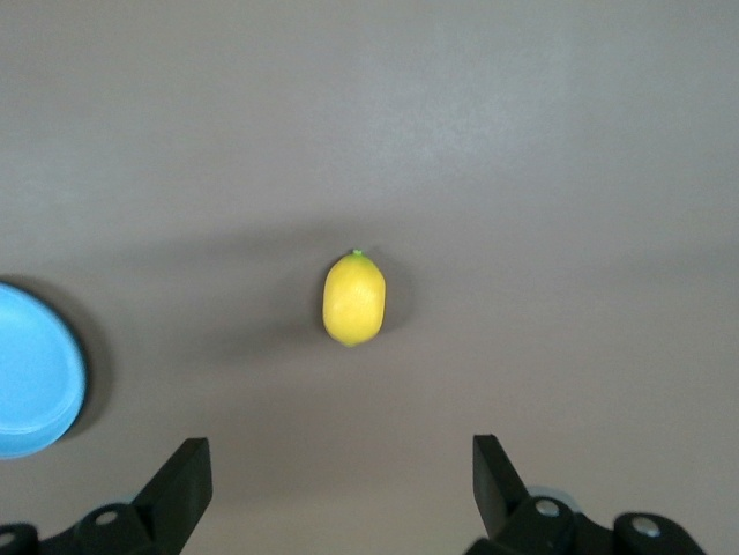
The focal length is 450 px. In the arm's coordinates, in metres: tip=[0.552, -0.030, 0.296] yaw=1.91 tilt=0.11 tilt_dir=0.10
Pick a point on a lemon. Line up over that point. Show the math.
Lemon: pixel (355, 282)
Where the gripper would land: (365, 281)
Gap right in the picture: about -0.010 m
Gap up in the picture: about -0.001 m
Picture right, in the arm's axes = (cos(yaw), sin(yaw)) = (cos(1.91), sin(1.91)) = (-0.333, 0.943)
Picture up, in the arm's axes = (-sin(yaw), cos(yaw)) = (-0.943, -0.333)
Move = gap right * picture right + gap up * picture up = -0.010 * (-0.333, 0.943) + (-0.001) * (-0.943, -0.333) = (0.004, -0.009) m
Goal = tip + move = (0.552, -0.030) + (0.004, -0.009) = (0.556, -0.039) m
Distance to move = sqrt(0.004^2 + (-0.009)^2) = 0.010 m
Already lined up (within 0.02 m)? 0.010 < 0.02, so yes
